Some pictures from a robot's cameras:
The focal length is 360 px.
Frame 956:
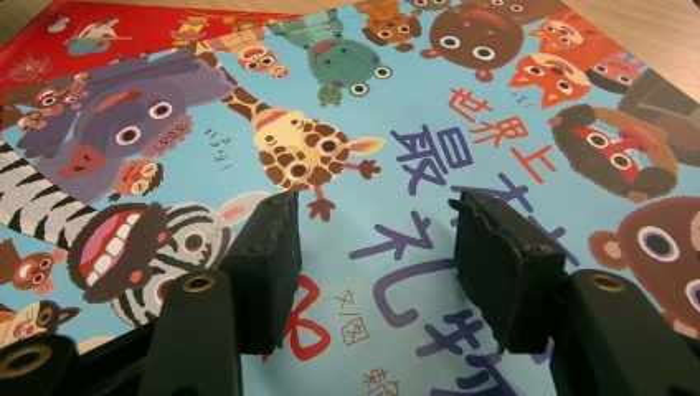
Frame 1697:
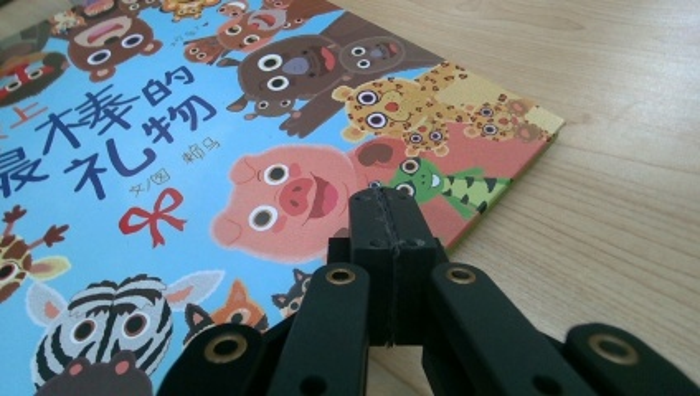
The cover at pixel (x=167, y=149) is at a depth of 14.5 cm.
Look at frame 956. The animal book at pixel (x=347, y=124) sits 13.8 cm from the camera.
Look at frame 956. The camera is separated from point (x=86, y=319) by 10.0 cm.
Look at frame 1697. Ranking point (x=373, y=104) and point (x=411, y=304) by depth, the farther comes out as point (x=373, y=104).
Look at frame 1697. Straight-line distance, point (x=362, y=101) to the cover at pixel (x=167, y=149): 8.2 cm.
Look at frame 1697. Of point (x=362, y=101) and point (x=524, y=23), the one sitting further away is point (x=524, y=23).
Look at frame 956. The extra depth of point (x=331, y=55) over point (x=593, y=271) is 9.4 cm.
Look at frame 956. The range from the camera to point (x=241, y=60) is 15.7 cm.
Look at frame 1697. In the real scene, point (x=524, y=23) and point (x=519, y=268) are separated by 13.7 cm, point to point.
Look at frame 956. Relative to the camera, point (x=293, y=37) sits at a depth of 16.6 cm.
